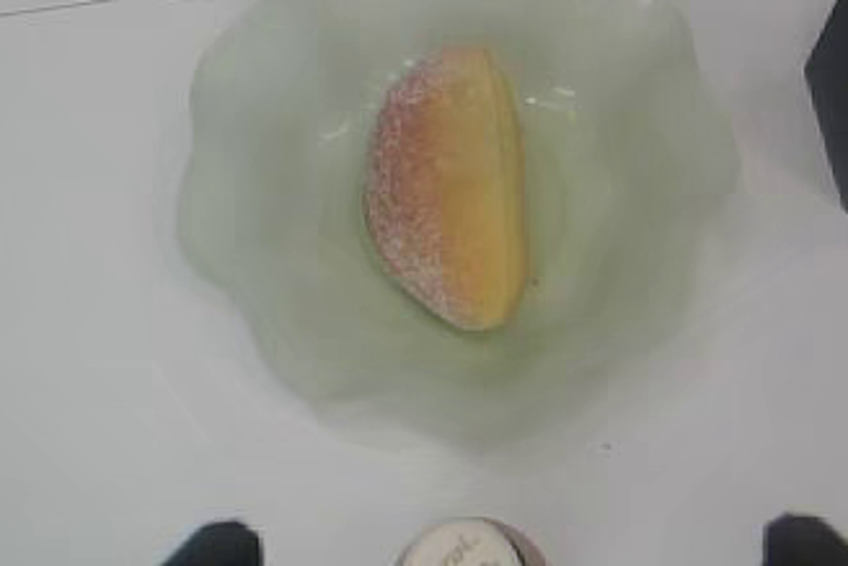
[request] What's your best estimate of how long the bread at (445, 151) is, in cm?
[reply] Around 10.9 centimeters, longest side.
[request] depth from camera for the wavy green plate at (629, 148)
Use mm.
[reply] Looks like 536 millimeters.
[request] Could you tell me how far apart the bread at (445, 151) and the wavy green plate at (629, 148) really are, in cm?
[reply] I'd say 9.1 centimeters.
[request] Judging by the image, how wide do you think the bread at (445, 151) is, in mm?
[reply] Close to 62 millimeters.
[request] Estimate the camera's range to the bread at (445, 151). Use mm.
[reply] It's roughly 487 millimeters from the lens.
